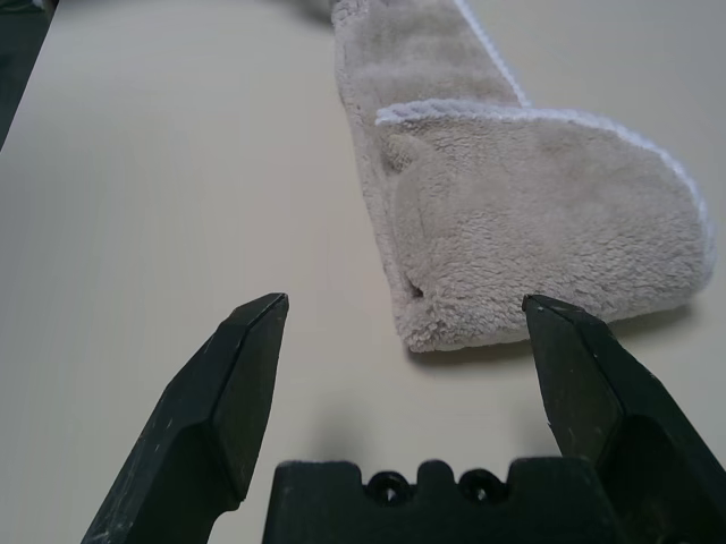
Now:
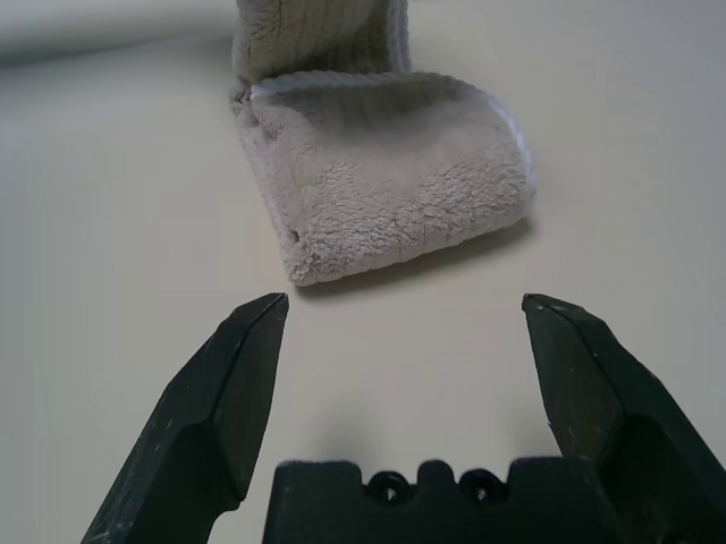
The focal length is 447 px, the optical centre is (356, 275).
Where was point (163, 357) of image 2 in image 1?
hidden
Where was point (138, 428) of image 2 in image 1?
hidden
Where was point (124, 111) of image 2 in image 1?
[221, 117]
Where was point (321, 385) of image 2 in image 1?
hidden
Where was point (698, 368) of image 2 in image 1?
out of view
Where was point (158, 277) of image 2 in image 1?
hidden
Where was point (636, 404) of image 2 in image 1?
on the gripper
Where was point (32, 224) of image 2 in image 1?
[123, 232]
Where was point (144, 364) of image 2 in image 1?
hidden
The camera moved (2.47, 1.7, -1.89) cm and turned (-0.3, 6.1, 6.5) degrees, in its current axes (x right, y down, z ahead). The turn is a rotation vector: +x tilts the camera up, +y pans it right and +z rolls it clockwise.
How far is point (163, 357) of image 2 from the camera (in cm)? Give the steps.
Same point in image 1: hidden, so can't triangulate
Depth ≈ 18.1 cm
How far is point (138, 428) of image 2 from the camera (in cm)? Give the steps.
Same point in image 1: hidden, so can't triangulate
Depth ≈ 16.4 cm
